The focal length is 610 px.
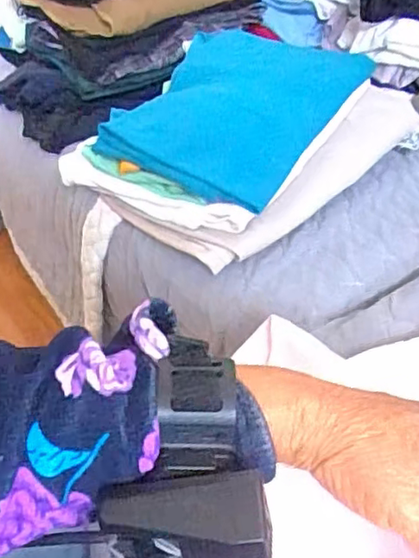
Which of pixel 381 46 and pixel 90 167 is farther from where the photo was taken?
pixel 381 46

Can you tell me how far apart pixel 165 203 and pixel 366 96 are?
248 mm

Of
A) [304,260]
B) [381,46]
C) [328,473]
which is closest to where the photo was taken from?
[328,473]

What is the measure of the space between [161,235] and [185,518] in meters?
0.38

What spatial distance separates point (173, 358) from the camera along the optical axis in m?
0.29

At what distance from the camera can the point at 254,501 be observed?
248 mm

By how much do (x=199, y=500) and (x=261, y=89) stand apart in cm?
47.6

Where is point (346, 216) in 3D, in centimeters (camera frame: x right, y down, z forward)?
(13.3, -6.1, 59.5)

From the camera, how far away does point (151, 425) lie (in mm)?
263

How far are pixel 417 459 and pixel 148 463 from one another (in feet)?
0.38

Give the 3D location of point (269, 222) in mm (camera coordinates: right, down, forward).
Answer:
(55, -52, 558)

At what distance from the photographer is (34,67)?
792 mm

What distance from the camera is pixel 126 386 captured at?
265 mm

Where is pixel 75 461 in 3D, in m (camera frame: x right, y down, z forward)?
(-0.056, 0.077, 0.257)

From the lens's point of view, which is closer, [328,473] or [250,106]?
[328,473]

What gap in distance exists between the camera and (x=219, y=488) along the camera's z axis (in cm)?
25.3

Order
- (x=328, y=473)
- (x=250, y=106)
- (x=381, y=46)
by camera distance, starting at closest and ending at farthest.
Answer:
(x=328, y=473)
(x=250, y=106)
(x=381, y=46)

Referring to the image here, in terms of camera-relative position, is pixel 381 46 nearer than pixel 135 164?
No

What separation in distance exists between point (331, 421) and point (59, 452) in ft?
0.39

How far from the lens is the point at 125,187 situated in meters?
0.63

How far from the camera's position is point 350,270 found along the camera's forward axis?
552mm

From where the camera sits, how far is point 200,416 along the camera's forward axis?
10.53 inches

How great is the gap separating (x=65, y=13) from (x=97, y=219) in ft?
0.92
